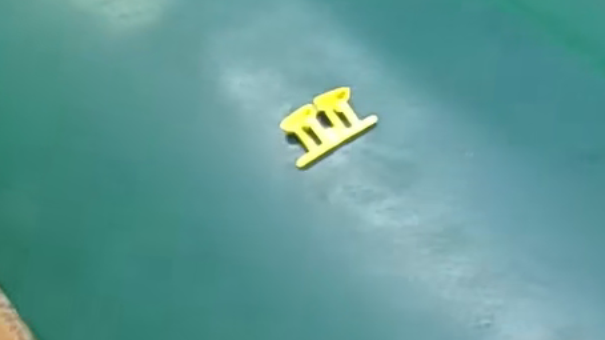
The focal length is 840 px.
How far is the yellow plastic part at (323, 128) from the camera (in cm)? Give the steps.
Edges: (295, 166), (377, 115)
Physical span ~ 4.8 cm
Span in the image = sqrt((377 - 295)**2 + (166 - 115)**2) = 97 px
Depth = focal length * physical span / span in the image = 840 * 4.8 / 97 = 41.6 cm
